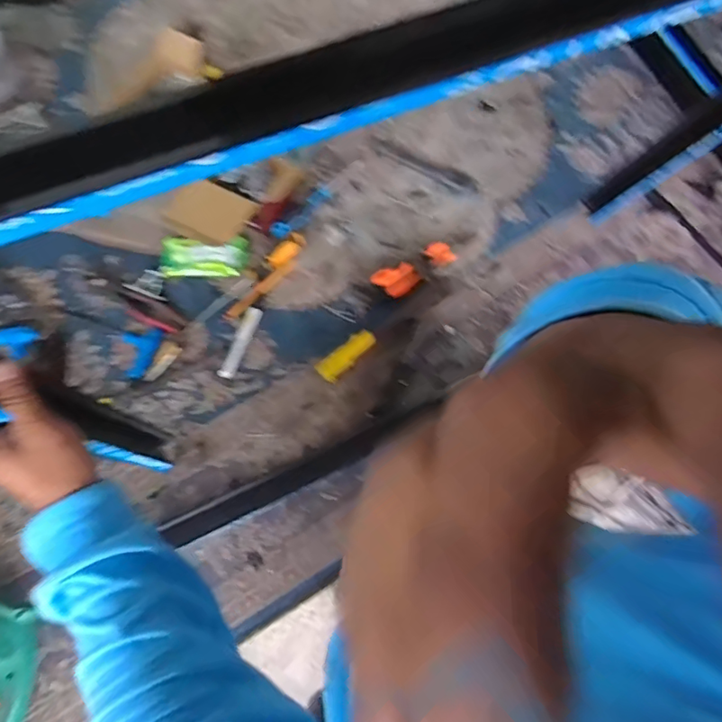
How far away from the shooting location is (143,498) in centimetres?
76.6

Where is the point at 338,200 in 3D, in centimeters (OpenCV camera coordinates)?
(-3.8, -27.3, 90.9)

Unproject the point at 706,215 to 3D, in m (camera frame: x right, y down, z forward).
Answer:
(0.590, -0.248, 0.912)

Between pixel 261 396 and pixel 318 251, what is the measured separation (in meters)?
0.256

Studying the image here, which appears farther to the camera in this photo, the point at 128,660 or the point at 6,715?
the point at 6,715

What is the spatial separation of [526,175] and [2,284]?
89.4 centimetres

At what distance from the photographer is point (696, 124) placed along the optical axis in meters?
0.966

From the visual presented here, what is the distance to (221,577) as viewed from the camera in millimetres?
712

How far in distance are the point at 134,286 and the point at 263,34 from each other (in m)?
0.577

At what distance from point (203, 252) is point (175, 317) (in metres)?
0.113

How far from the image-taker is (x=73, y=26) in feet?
3.643

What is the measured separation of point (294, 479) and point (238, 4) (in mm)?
908

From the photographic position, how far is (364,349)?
78.7 cm

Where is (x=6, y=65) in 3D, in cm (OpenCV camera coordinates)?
(-64.7, -54.0, 97.6)

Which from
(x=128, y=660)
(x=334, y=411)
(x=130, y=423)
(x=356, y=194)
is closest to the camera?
(x=128, y=660)

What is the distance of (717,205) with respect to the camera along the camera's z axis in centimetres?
92.2

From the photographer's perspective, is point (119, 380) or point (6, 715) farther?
point (119, 380)

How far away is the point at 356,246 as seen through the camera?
868 millimetres

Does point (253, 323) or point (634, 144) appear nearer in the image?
point (253, 323)

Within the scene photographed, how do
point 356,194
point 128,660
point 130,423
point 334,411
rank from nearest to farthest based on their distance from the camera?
point 128,660 < point 130,423 < point 334,411 < point 356,194

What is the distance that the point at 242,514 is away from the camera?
2.417 feet

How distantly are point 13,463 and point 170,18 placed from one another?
0.979m

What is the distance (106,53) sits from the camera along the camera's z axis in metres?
1.011
